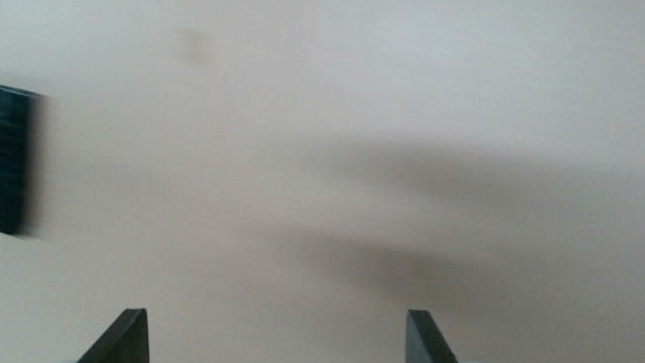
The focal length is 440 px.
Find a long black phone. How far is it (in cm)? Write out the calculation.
Location: (7, 158)
Endpoints: (4, 232), (11, 87)
Span in the image = sqrt((11 - 4)^2 + (232 - 87)^2) = 145 px
True span: about 16.3 cm
Distance = focal length * true span / span in the image = 440 * 16.3 / 145 = 49.5 cm
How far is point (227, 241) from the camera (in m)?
0.403
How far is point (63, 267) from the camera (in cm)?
46.5
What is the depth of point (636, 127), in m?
0.298
